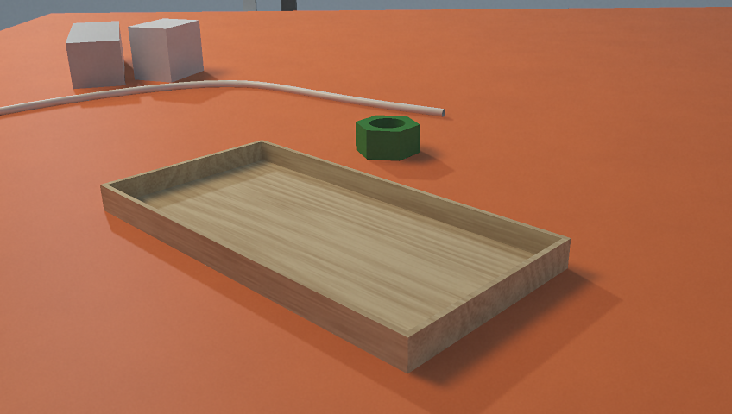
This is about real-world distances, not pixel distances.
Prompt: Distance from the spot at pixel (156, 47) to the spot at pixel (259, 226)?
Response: 12.7 in.

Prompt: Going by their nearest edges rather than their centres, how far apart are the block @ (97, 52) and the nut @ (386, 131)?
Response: 10.0 in.

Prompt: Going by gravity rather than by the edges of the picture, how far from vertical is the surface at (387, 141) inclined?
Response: 0 degrees.

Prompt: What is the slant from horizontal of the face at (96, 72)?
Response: 90 degrees.

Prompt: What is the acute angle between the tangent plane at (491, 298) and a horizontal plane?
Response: 90 degrees.

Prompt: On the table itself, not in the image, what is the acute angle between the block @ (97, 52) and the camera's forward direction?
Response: 17 degrees.

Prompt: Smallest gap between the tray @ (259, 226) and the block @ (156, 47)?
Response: 8.9 in.

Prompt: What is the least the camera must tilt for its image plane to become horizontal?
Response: 68 degrees.

